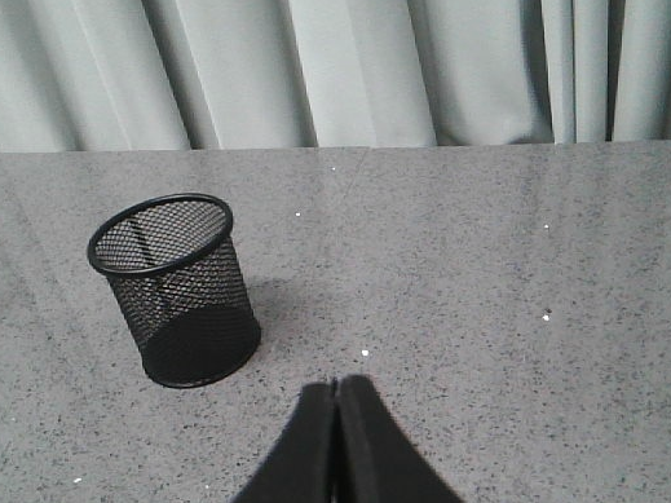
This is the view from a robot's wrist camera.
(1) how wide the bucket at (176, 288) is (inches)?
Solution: around 3.0 in
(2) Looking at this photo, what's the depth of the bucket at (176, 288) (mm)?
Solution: around 362 mm
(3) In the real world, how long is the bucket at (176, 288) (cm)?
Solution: around 12.6 cm
